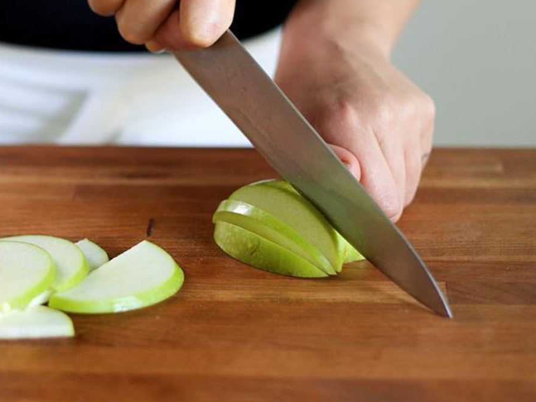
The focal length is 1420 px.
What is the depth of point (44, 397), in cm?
62.0
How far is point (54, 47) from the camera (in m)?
0.973
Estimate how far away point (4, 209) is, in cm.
81.3
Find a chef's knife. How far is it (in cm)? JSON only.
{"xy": [308, 163], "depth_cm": 72.5}
